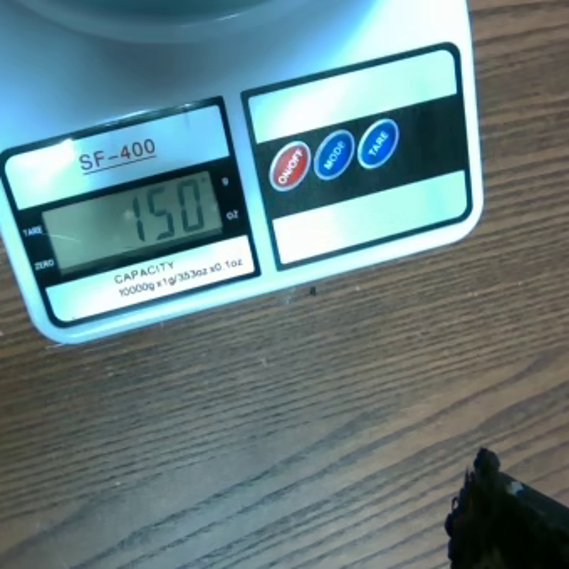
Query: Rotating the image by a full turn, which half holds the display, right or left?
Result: left
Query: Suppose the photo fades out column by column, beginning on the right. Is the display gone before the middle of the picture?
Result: no
